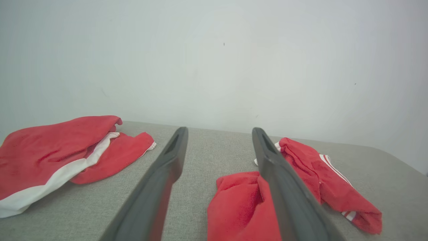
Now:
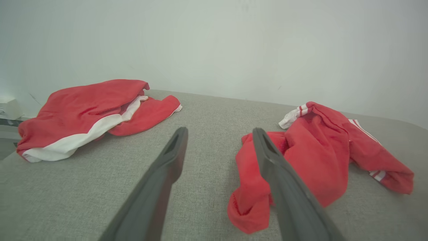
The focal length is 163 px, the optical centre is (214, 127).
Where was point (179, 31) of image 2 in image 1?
[157, 64]
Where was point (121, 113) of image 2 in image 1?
[86, 156]
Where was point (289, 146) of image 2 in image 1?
[262, 198]
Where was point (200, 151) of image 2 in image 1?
[172, 199]
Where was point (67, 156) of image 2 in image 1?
[20, 212]
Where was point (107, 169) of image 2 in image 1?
[64, 228]
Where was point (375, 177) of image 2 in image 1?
[347, 217]
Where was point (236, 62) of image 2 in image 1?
[214, 93]
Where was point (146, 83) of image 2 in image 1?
[119, 119]
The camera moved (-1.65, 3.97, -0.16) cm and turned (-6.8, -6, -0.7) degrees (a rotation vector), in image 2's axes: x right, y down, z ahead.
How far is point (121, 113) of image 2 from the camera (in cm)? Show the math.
Same point in image 1: (86, 156)
Lens distortion: too large to triangulate
Depth by eye ≈ 30.5 cm
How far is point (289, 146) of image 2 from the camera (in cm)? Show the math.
Same point in image 1: (262, 198)
Lens distortion: small
Without the rotation = (262, 198) rotated by (6.8, 6, 0.7) degrees = (278, 179)
Shift in y = 179 - 146 = 33 px
Pixels from centre = 179 - 127 = 52 px
Depth = (focal length × move down - pixels from centre × move ahead) / shift = (163 × 3.97 - 52 × (-0.16)) / 33 = (647.11 - (-8.32)) / 33 = 655.43 / 33 = 19.9 cm
